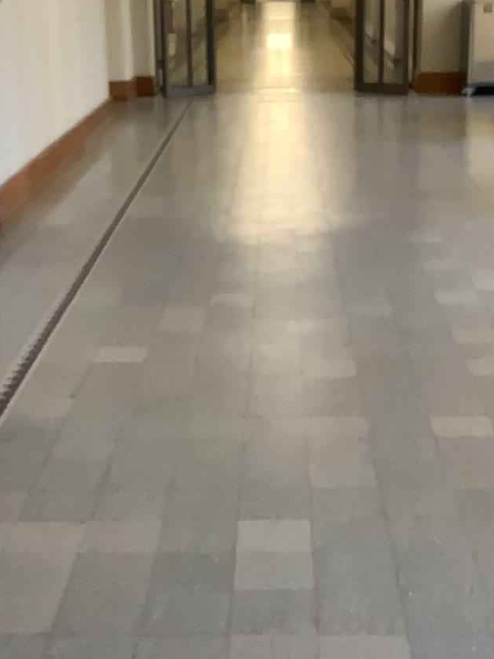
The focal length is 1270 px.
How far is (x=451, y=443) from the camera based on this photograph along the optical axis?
394 cm

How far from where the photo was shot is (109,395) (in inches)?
172

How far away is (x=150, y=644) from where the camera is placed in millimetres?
2819

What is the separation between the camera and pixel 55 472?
3.76 metres

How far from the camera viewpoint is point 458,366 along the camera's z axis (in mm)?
4637

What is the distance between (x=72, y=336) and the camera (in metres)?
4.99

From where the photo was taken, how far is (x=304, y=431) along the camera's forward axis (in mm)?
4046

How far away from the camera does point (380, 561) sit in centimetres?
319
